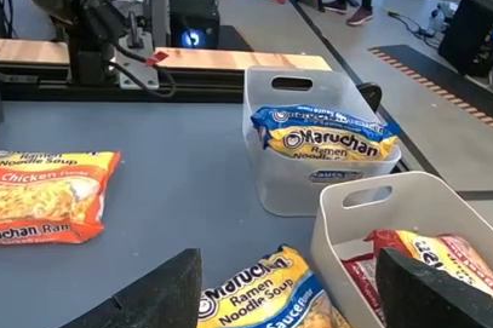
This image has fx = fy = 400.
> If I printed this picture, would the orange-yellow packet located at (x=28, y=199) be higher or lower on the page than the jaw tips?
The orange-yellow packet located at (x=28, y=199) is higher in the picture.
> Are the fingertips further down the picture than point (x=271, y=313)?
No.
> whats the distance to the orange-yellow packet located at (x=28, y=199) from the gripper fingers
The gap is 304 millimeters.
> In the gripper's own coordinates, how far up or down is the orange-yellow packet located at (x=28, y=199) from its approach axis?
You'd move 58 millimeters down.
